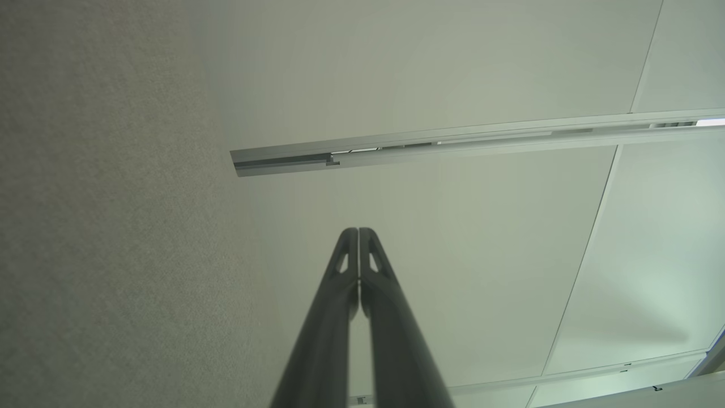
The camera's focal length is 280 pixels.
The camera's distance to point column 260, row 391 comes out to 14 inches.
Looking through the camera, the metal rail at column 453, row 144 is about 20 inches away.
When point column 320, row 63 and point column 651, row 200 are compared by camera distance, the farther is point column 651, row 200.
Measured from the camera, point column 592, row 101 is 18 inches away.
Of point column 183, row 72 and point column 380, row 30, nearest the camera position is point column 183, row 72.
In camera coordinates, point column 527, row 213 has a depth of 22 inches.
A string stretched from point column 592, row 101 to the metal rail at column 453, row 144 would measure 10 inches.
